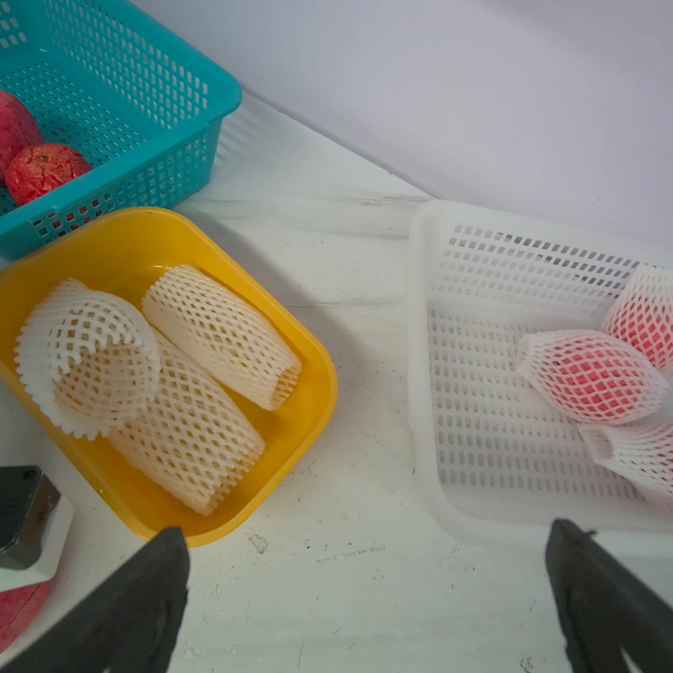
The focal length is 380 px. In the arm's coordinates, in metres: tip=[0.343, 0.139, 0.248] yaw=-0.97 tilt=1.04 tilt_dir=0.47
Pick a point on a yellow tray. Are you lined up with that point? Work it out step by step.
Yellow tray: pixel (7, 304)
Going straight down, the gripper lands at: (296, 568)
Offset right in the image ≈ -0.229 m
Offset up in the image ≈ 0.149 m
Image right, in the arm's axes = (cos(yaw), sin(yaw)) = (cos(-0.97), sin(-0.97)) = (0.565, -0.825)
Image up, in the arm's axes = (-sin(yaw), cos(yaw)) = (0.825, 0.565)
Move = offset right × image right + offset up × image up = -0.229 × (0.565, -0.825) + 0.149 × (0.825, 0.565) = (-0.006, 0.273) m
Target = tip + move = (0.343, 0.139) + (-0.006, 0.273) = (0.337, 0.412) m
Distance to move = √((-0.006)² + 0.273²) = 0.273 m
Lined up (within 0.02 m)? 0.273 ≥ 0.02, so no
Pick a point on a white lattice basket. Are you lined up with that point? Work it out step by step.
White lattice basket: pixel (413, 262)
Going straight down, the gripper lands at: (296, 568)
Offset right in the image ≈ 0.066 m
Offset up in the image ≈ 0.200 m
Image right, in the arm's axes = (cos(yaw), sin(yaw)) = (cos(-0.97), sin(-0.97)) = (0.565, -0.825)
Image up, in the arm's axes = (-sin(yaw), cos(yaw)) = (0.825, 0.565)
Move = offset right × image right + offset up × image up = 0.066 × (0.565, -0.825) + 0.200 × (0.825, 0.565) = (0.202, 0.059) m
Target = tip + move = (0.343, 0.139) + (0.202, 0.059) = (0.545, 0.198) m
Distance to move = √(0.202² + 0.059²) = 0.210 m
Lined up (within 0.02 m)? 0.210 ≥ 0.02, so no
